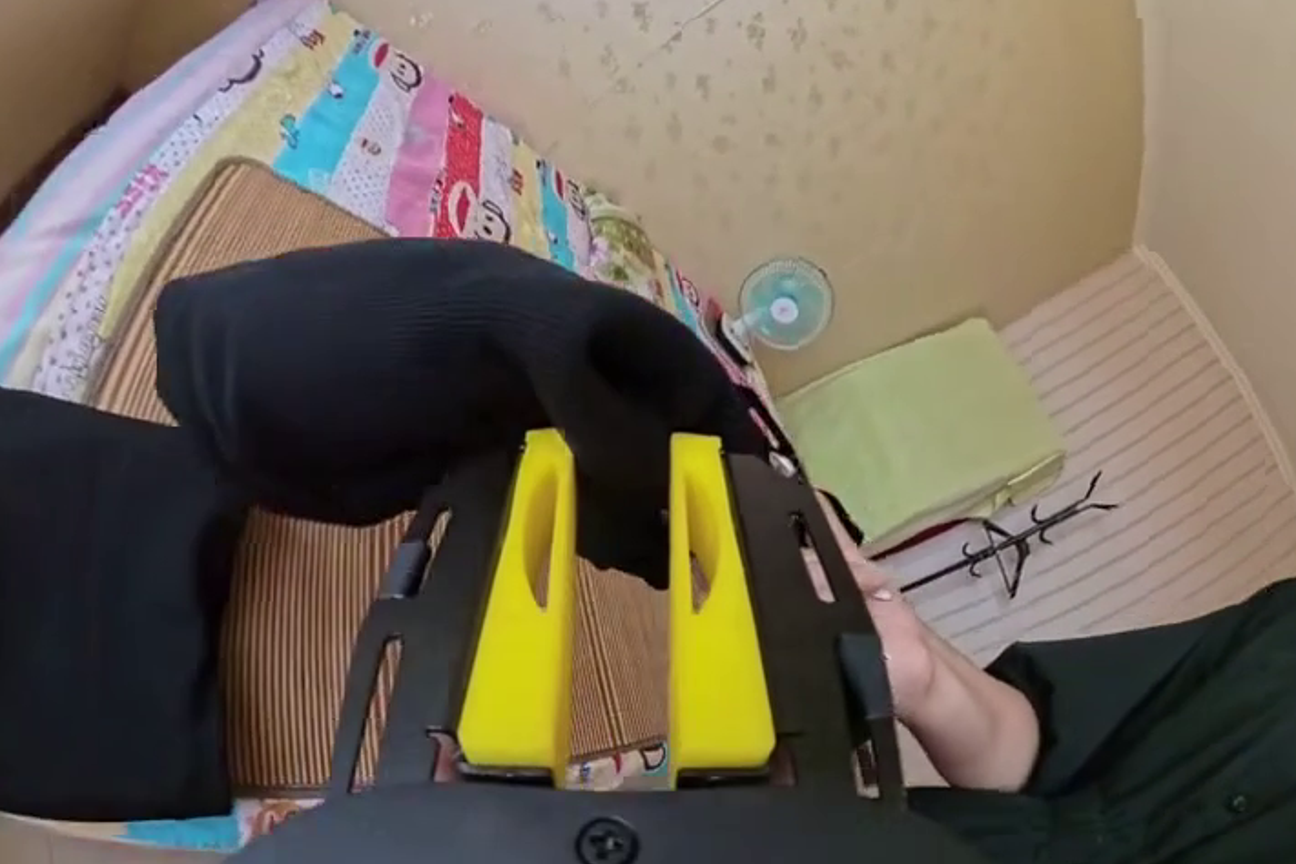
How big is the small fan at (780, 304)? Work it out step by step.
Physical size ≈ 34.5 cm
Edges: (743, 290), (826, 322)
Size in the image = √((826 − 743)² + (322 − 290)²) = 89 px
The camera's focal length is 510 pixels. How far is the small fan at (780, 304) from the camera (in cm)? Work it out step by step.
Depth = focal length × physical size ÷ size in the image = 510 × 34.5 ÷ 89 = 197.7 cm
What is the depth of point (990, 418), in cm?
224.7
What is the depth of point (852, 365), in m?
2.699
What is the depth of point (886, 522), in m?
2.407
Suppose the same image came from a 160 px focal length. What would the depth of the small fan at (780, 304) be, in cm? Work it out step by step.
Depth = focal length × physical size ÷ size in the image = 160 × 34.5 ÷ 89 = 62.0 cm
